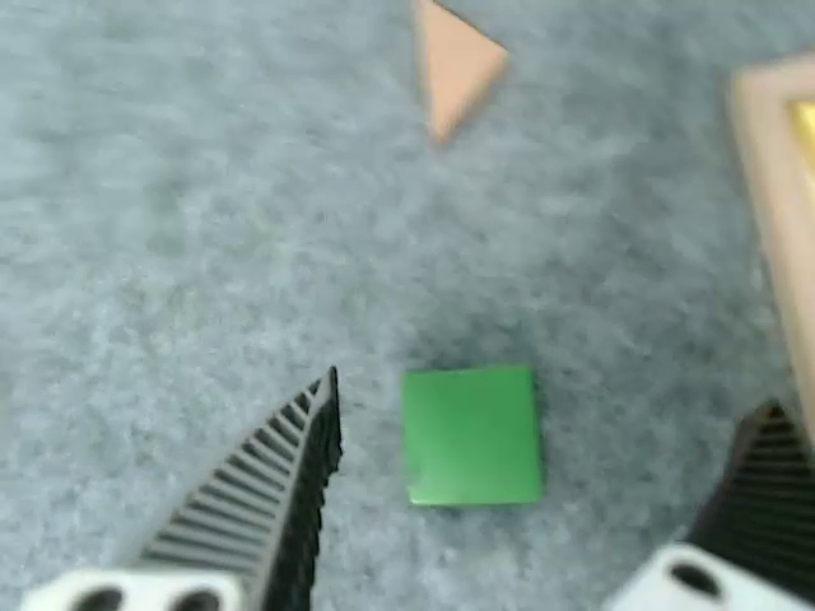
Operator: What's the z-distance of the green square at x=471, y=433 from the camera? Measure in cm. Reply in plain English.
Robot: From the lens, the green square at x=471, y=433 is about 15.1 centimetres away.
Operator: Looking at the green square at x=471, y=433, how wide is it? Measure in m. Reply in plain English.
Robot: Side to side, the width of the green square at x=471, y=433 is about 0.036 metres.
